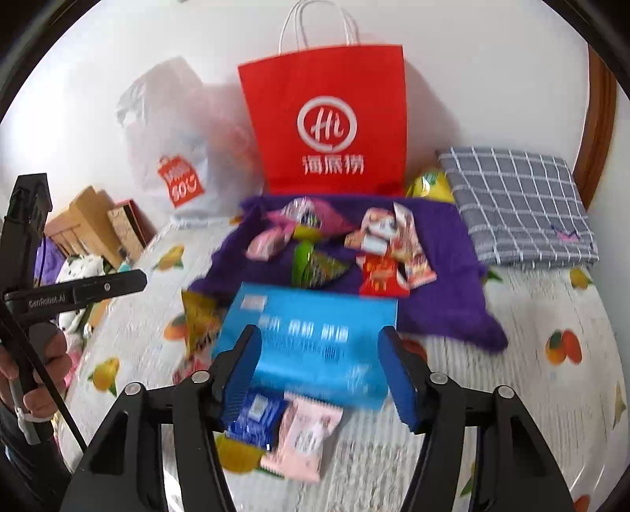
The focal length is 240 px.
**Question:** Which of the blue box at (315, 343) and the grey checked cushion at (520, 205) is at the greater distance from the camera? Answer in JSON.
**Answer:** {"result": "grey checked cushion"}

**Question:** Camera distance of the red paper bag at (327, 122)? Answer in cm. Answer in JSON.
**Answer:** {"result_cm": 29.3}

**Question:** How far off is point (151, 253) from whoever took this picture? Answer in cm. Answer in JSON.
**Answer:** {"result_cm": 41.1}

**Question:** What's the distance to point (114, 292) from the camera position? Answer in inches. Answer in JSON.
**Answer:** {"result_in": 5.3}

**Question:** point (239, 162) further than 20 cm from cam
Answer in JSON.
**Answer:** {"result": true}

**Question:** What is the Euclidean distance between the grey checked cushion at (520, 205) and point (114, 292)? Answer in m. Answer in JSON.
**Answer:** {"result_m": 0.537}

